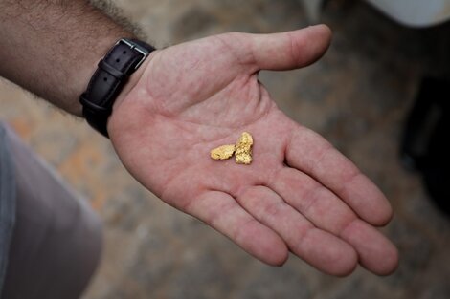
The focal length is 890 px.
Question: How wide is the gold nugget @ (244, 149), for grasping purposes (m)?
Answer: About 0.009 m across.

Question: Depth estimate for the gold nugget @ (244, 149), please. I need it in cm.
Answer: Approximately 53.3 cm.

